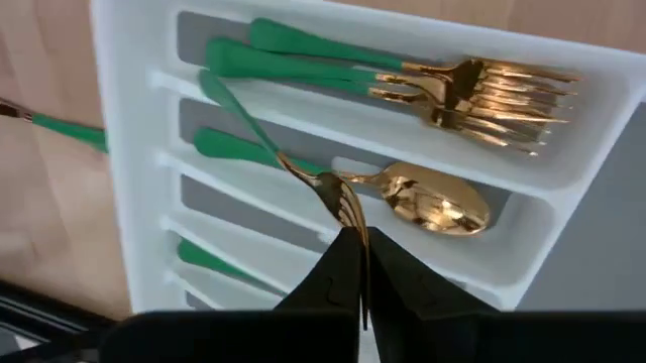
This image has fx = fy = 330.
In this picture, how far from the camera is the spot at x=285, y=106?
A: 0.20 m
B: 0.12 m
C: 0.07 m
A: 0.20 m
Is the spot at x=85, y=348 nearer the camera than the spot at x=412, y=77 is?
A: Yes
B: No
B: No
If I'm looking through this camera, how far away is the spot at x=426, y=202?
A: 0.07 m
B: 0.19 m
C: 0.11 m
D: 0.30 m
B: 0.19 m
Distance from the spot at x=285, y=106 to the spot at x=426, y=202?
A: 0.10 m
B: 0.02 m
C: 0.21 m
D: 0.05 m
A: 0.10 m
